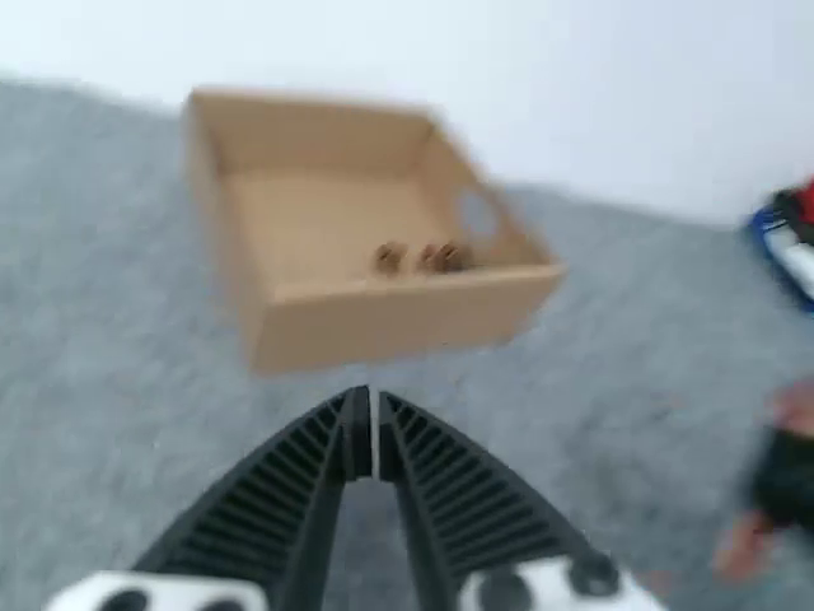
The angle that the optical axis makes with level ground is 41 degrees.
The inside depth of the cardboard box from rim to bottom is 0.062 metres.
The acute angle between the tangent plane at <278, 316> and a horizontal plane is 87 degrees.
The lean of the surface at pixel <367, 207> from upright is 90 degrees.
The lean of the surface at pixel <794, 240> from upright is 18 degrees.
